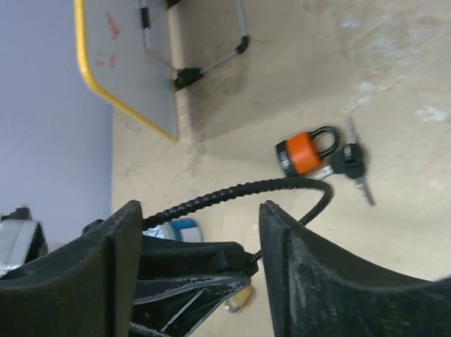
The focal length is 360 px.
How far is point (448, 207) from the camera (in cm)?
30.6
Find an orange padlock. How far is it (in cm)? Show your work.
Location: (300, 157)
Edge pixels: (279, 164), (339, 137)
Size in the image = √((339 − 279)² + (164 − 137)²) = 66 px
Actual size ≈ 7.0 cm
Depth = focal length × actual size / size in the image = 360 × 7.0 / 66 = 38.2 cm
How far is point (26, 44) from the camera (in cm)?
68.6
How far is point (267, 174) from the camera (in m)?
0.454
